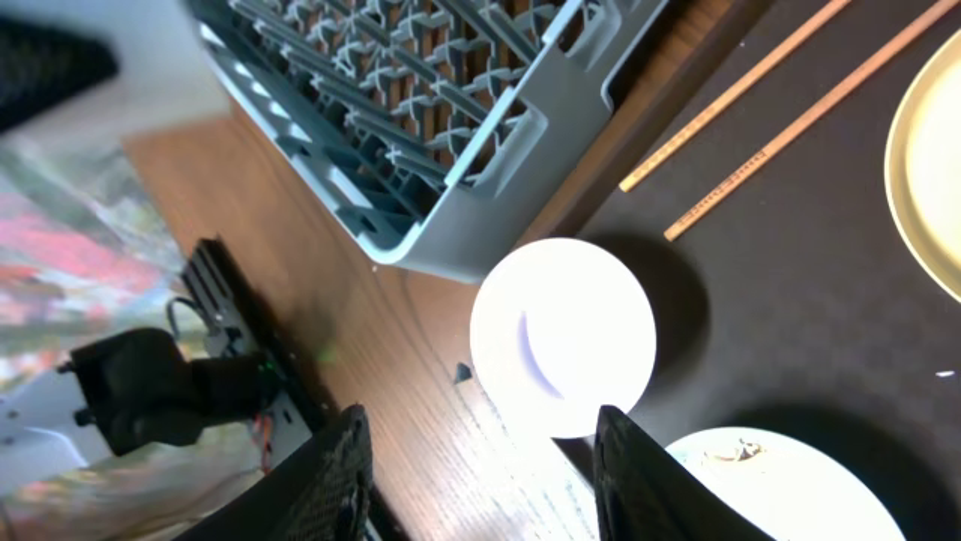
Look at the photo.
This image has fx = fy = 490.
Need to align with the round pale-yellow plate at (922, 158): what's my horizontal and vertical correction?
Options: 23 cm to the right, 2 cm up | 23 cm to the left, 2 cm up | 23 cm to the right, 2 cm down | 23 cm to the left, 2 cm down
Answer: 23 cm to the right, 2 cm up
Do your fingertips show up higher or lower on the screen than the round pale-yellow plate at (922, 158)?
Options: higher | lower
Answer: lower
